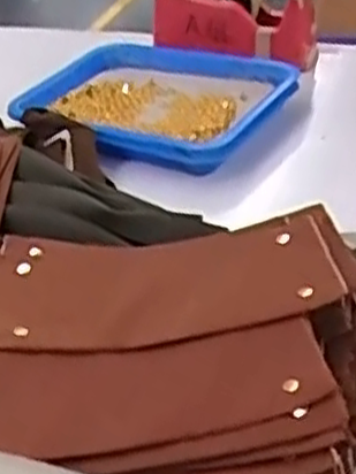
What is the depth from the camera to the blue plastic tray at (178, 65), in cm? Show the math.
Edges: (8, 114), (299, 72)
Actual size across the view ≈ 34.1 cm
Apparent size = √((299 − 8)² + (114 − 72)²) = 294 px
Focal length ≈ 880 px
Distance = focal length × actual size ÷ apparent size = 880 × 34.1 ÷ 294 = 102.1 cm
